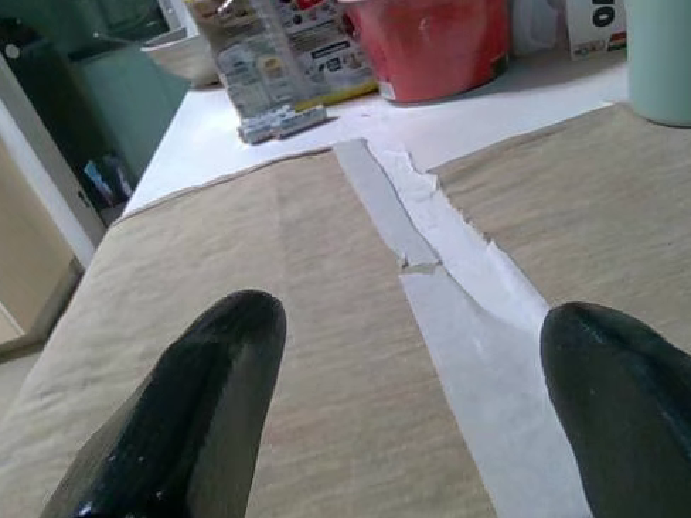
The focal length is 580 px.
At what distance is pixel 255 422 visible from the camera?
0.093 m

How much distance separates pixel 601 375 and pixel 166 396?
0.059m

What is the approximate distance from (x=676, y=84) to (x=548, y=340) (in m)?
0.216

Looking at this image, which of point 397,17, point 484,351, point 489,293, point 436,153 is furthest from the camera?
point 397,17

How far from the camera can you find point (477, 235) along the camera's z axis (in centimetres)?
24.4

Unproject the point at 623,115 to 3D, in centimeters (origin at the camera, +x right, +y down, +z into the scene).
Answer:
(14.7, -7.6, 29.4)

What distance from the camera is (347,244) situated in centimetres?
27.1

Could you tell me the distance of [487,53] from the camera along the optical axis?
0.394m

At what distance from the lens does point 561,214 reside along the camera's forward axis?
0.772ft

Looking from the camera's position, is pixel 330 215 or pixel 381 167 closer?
pixel 330 215

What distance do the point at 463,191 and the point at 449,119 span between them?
109 millimetres

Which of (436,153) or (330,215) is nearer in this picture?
(330,215)

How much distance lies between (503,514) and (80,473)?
10.4cm

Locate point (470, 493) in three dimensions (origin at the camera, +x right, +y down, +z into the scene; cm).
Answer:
(3.2, 5.9, 14.0)

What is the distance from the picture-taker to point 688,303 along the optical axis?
0.170 m

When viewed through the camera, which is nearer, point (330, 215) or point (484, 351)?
point (484, 351)

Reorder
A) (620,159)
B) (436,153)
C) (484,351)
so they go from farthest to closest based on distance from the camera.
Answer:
(436,153)
(620,159)
(484,351)

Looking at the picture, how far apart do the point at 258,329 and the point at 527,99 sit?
318mm

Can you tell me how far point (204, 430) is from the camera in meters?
0.066

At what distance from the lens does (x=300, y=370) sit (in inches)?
7.91

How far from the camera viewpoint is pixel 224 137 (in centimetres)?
49.2

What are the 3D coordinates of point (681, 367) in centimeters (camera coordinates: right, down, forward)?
(4.3, 1.4, 7.0)

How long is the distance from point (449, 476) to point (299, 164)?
10.45 inches
